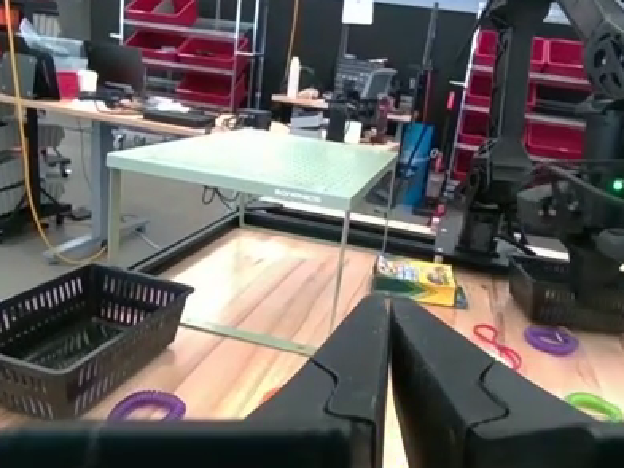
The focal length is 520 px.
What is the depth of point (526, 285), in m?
0.629
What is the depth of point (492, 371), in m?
0.071
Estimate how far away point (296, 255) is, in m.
0.714
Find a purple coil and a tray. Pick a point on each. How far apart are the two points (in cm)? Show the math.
Purple coil: pixel (150, 398), depth ≈ 37.6 cm
Tray: pixel (616, 314), depth ≈ 59.7 cm
Difference across the image ≈ 46.1 cm
Depth difference = 59.7 - 37.6 = 22.1 cm
Straight-line distance = √(difference across the image² + depth difference²) = √(46.1² + 22.1²) = 51.1 cm
